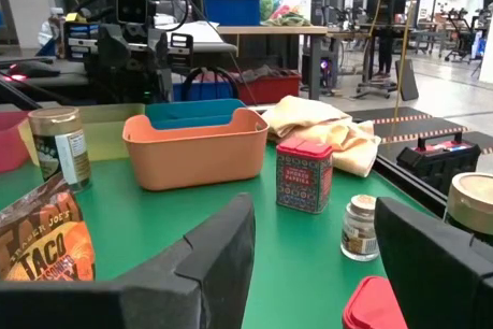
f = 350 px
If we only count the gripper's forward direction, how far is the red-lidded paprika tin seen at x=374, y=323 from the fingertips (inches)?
Roughly 2.7 inches.
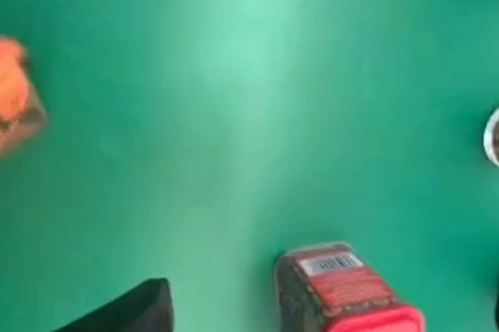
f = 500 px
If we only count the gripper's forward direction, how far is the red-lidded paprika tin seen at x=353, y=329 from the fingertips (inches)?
Roughly 3.4 inches.
